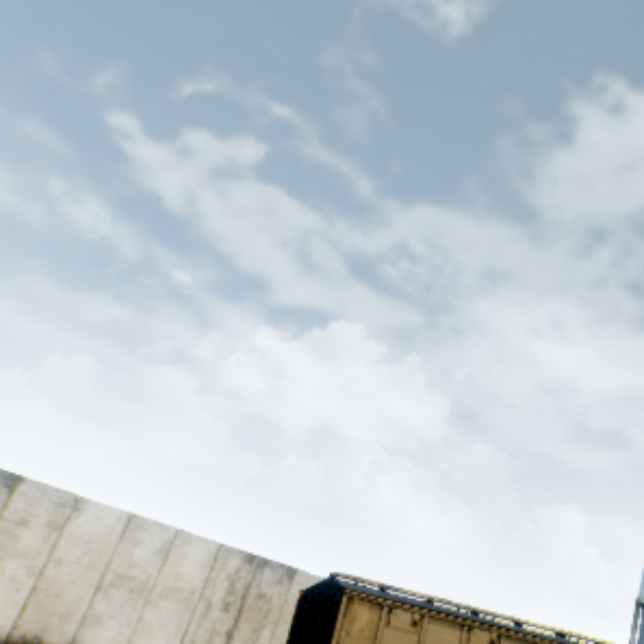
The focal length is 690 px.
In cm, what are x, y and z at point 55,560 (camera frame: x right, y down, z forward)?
(-513, 485, 1550)

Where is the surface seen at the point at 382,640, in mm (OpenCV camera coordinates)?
(1253, 5936, 12939)

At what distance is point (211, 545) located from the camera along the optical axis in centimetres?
1756

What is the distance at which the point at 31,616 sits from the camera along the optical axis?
1519 cm

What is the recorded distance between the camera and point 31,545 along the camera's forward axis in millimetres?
15255

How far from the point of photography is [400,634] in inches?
514

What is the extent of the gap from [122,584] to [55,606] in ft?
4.39

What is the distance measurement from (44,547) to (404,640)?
750 cm

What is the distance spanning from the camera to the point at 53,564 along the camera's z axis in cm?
1547

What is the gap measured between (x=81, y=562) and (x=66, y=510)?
1163 millimetres

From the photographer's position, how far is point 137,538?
16.5m

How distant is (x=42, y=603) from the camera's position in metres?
15.3

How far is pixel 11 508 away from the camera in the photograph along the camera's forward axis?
49.5 feet

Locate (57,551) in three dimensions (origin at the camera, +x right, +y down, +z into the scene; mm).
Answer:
(-5104, 4692, 15528)

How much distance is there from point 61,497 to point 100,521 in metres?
1.00

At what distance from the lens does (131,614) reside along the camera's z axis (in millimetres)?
16348
